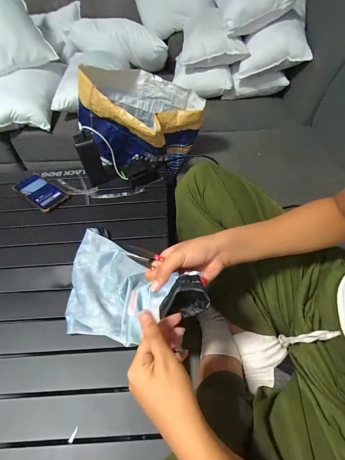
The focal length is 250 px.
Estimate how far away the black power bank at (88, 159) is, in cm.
65.2
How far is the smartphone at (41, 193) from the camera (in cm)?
67.0
